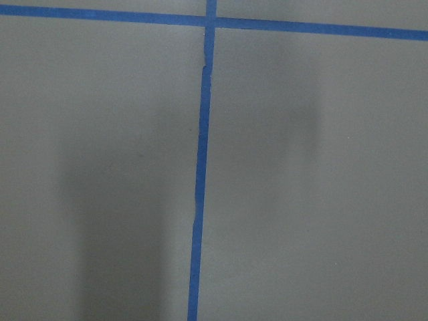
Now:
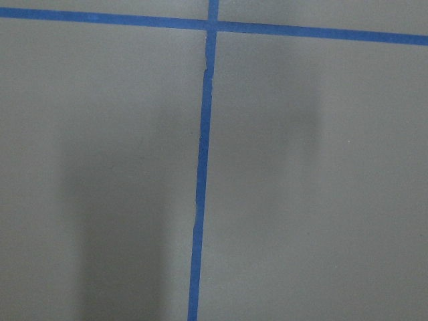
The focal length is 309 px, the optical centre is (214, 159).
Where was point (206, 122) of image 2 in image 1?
[205, 119]
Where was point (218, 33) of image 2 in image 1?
[216, 29]
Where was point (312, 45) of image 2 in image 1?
[311, 41]
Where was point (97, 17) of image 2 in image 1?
[95, 14]
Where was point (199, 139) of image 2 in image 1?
[198, 136]
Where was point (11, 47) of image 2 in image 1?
[8, 45]
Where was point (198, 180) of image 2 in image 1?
[198, 178]
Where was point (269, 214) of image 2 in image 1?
[269, 211]
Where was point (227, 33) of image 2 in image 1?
[225, 29]
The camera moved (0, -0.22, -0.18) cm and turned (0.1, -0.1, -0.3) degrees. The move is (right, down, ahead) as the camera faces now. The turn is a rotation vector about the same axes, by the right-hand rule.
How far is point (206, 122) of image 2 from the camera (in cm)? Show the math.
Match in image 1: (205, 119)
Lens distortion: small
Without the rotation = (205, 119) rotated by (-0.1, 0.1, 0.3) degrees = (206, 120)
Shift in y = 120 − 122 = -2 px, too small to triangulate
Depth ≈ 31.8 cm
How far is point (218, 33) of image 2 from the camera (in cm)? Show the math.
Match in image 1: (216, 29)
Lens distortion: small
Without the rotation = (216, 29) rotated by (-0.1, 0.1, 0.3) degrees = (217, 30)
Shift in y = 30 − 33 = -3 px, too small to triangulate
Depth ≈ 31.3 cm
